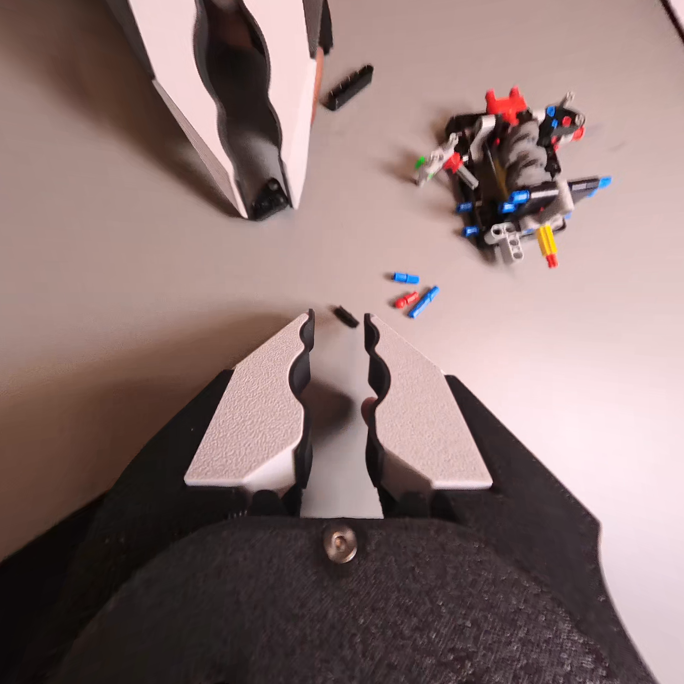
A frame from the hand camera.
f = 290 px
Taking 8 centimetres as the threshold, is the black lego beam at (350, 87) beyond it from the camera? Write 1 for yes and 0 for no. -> 1
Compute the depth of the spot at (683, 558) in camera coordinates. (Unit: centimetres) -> Approx. 16.0 centimetres
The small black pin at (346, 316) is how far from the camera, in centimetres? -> Approx. 16.5 centimetres
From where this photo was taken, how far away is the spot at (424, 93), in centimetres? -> Approx. 19.8 centimetres
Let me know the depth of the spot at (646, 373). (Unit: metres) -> Approx. 0.176 metres
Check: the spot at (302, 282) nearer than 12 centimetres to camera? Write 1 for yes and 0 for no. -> 0
